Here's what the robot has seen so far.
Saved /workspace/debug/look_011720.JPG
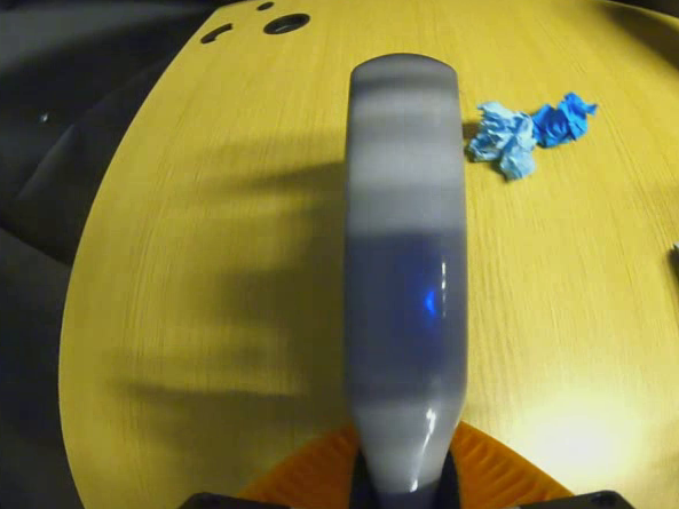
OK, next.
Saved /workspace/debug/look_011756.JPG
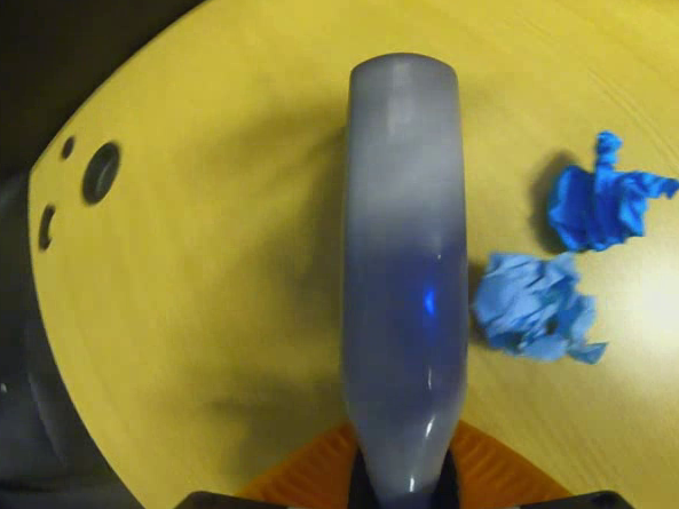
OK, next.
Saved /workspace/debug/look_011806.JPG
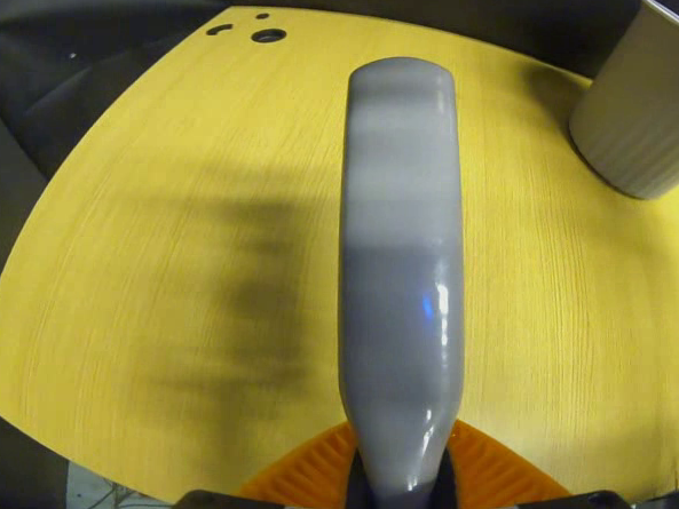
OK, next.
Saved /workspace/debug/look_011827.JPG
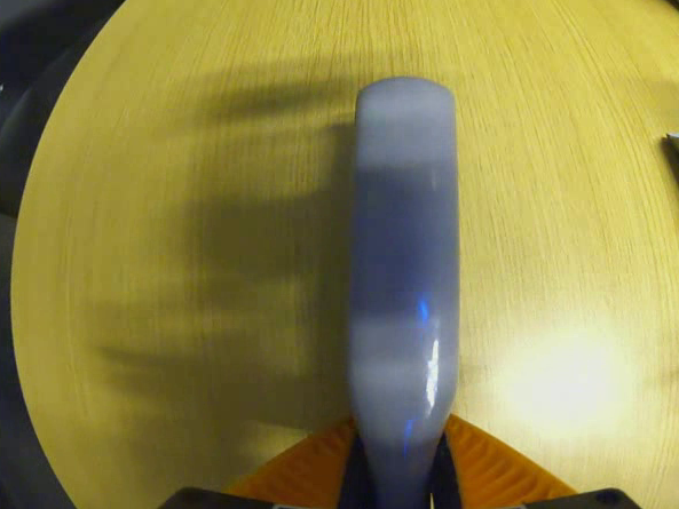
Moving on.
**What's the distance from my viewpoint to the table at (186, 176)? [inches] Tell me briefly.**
I'd say 7.4 inches.

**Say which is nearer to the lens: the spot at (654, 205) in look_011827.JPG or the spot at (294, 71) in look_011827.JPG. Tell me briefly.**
It's the spot at (654, 205) in look_011827.JPG.

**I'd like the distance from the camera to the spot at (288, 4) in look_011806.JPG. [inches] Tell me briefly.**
It's 17.4 inches away.

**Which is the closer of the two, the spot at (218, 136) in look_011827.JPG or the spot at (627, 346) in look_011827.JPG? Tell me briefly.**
The spot at (627, 346) in look_011827.JPG is closer to the camera.

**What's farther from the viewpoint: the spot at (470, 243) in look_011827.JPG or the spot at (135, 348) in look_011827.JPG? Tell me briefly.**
The spot at (135, 348) in look_011827.JPG is the farther one.

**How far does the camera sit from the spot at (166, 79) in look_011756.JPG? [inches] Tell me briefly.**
Somewhere near 8.6 inches.

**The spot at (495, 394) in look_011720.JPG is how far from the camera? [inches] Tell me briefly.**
It's 6.3 inches away.

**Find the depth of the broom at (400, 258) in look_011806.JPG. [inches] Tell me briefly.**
I'd estimate 4.1 inches.

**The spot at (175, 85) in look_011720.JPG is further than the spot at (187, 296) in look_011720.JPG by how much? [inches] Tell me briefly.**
The spot at (175, 85) in look_011720.JPG is farther by 3.9 inches.

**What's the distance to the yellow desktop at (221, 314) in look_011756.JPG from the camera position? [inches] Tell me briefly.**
Somewhere near 7.0 inches.

